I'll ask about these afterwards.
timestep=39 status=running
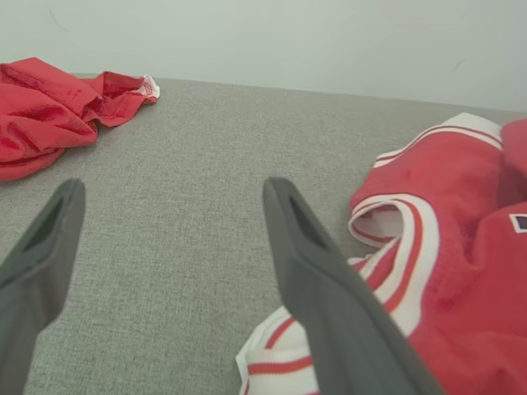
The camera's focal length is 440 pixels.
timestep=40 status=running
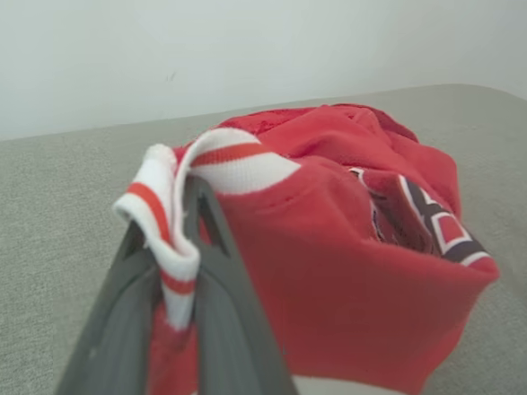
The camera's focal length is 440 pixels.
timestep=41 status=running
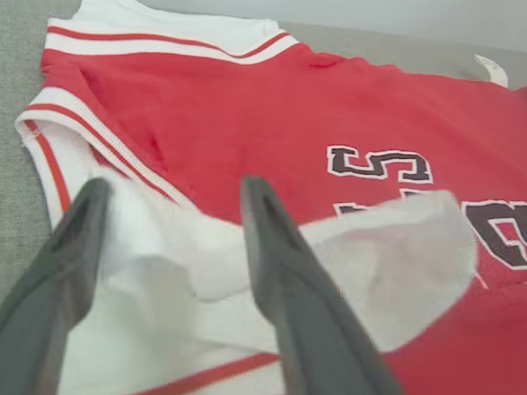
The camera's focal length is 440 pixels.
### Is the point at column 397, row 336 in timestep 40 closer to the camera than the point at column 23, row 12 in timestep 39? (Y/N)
Y.

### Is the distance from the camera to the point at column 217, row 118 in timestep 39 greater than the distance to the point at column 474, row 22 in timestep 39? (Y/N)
N.

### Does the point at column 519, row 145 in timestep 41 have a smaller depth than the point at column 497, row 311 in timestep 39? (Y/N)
N.

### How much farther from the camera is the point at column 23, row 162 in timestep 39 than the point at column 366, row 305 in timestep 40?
14.0 centimetres.

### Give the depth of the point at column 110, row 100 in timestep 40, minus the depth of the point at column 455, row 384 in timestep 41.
42.5 centimetres.

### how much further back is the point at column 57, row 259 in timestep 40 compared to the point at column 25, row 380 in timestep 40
About 6.5 centimetres.

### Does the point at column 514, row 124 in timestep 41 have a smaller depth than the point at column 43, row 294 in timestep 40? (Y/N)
N.

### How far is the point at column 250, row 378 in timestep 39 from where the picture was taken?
About 16.2 centimetres.

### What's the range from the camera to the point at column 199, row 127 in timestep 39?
About 38.3 centimetres.

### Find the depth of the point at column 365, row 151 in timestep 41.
About 27.6 centimetres.

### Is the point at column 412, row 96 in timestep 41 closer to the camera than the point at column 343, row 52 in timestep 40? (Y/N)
Y.

